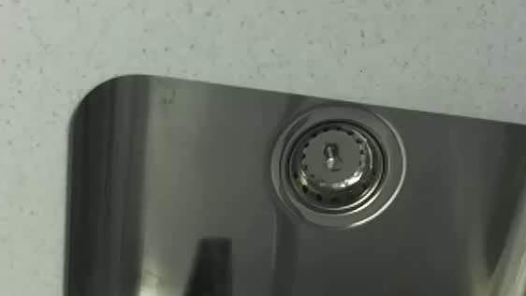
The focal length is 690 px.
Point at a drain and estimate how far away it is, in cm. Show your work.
Position in the image: (337, 154)
Edge pixels: (273, 166), (403, 166)
Size in pixels = 403 - 273 = 130 px
Real size: about 11.4 cm
Depth = focal length * real size / size in pixels = 690 * 11.4 / 130 = 60.5 cm
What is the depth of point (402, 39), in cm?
39.1
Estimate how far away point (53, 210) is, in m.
0.43
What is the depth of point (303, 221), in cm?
61.7
